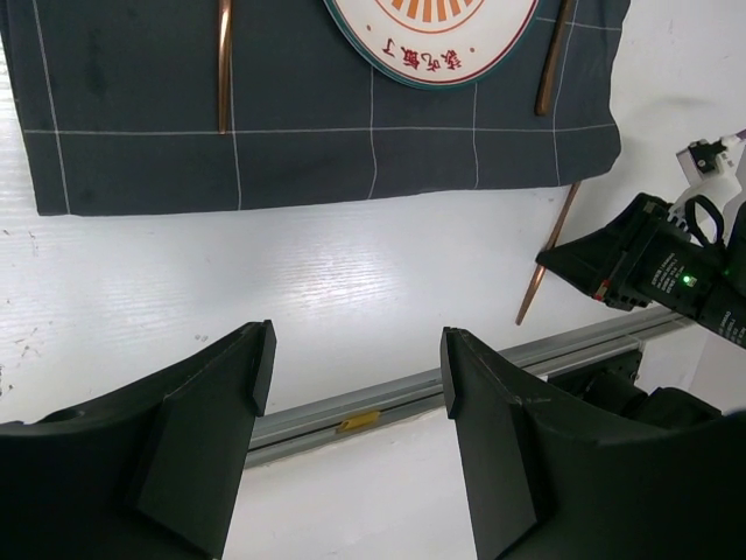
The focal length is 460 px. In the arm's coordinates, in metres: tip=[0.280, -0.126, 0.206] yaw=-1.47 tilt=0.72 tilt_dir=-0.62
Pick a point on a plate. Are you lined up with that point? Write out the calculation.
Plate: pixel (431, 43)
Going straight down, the gripper lands at: (220, 218)
Gap right in the picture ≈ 0.157 m
Gap up in the picture ≈ 0.114 m
Picture right, in the arm's axes = (cos(yaw), sin(yaw)) = (cos(-1.47), sin(-1.47)) = (0.101, -0.995)
Picture up, in the arm's axes = (-sin(yaw), cos(yaw)) = (0.995, 0.101)
Move = gap right × picture right + gap up × picture up = 0.157 × (0.101, -0.995) + 0.114 × (0.995, 0.101) = (0.129, -0.145) m
New position = tip + move = (0.280, -0.126) + (0.129, -0.145) = (0.409, -0.271) m
Length of the move = √(0.129² + (-0.145)²) = 0.194 m
Lined up (within 0.02 m)? 0.194 ≥ 0.02, so no
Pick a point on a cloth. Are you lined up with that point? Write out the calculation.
Cloth: pixel (114, 76)
Going straight down, the gripper lands at: (220, 218)
Gap right in the picture ≈ -0.050 m
Gap up in the picture ≈ 0.086 m
Picture right, in the arm's axes = (cos(yaw), sin(yaw)) = (cos(-1.47), sin(-1.47)) = (0.101, -0.995)
Picture up, in the arm's axes = (-sin(yaw), cos(yaw)) = (0.995, 0.101)
Move = gap right × picture right + gap up × picture up = -0.050 × (0.101, -0.995) + 0.086 × (0.995, 0.101) = (0.081, 0.058) m
New position = tip + move = (0.280, -0.126) + (0.081, 0.058) = (0.361, -0.068) m
Length of the move = √(0.081² + 0.058²) = 0.100 m
Lined up (within 0.02 m)? 0.100 ≥ 0.02, so no
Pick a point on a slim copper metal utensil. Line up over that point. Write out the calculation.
Slim copper metal utensil: pixel (224, 81)
Going straight down, the gripper lands at: (220, 218)
Gap right in the picture ≈ 0.011 m
Gap up in the picture ≈ 0.085 m
Picture right, in the arm's axes = (cos(yaw), sin(yaw)) = (cos(-1.47), sin(-1.47)) = (0.101, -0.995)
Picture up, in the arm's axes = (-sin(yaw), cos(yaw)) = (0.995, 0.101)
Move = gap right × picture right + gap up × picture up = 0.011 × (0.101, -0.995) + 0.085 × (0.995, 0.101) = (0.086, -0.002) m
New position = tip + move = (0.280, -0.126) + (0.086, -0.002) = (0.366, -0.128) m
Length of the move = √(0.086² + (-0.002)²) = 0.086 m
Already lined up (within 0.02 m)? 0.086 ≥ 0.02, so no
